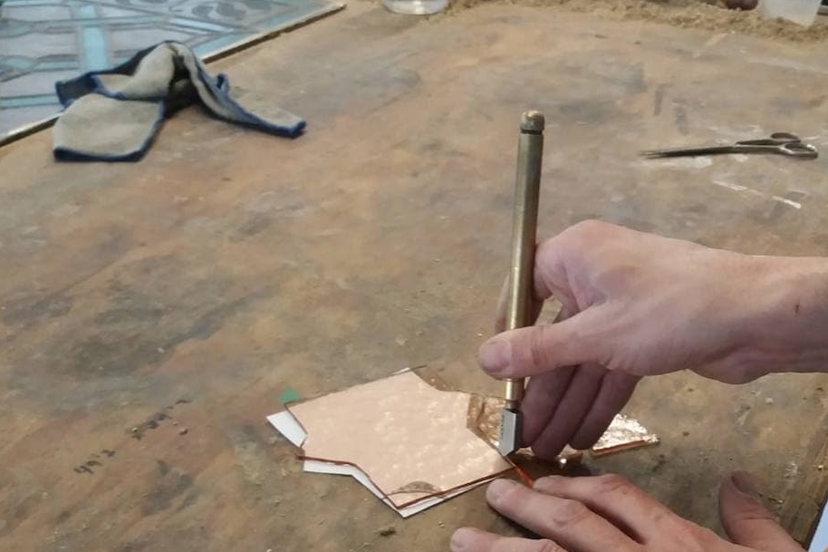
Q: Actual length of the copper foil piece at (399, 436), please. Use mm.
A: Around 124 millimeters
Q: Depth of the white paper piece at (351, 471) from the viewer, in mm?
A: Around 699 millimeters
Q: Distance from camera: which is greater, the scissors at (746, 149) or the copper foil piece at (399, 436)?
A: The scissors
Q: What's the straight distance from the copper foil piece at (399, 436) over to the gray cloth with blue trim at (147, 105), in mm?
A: Around 466 millimeters
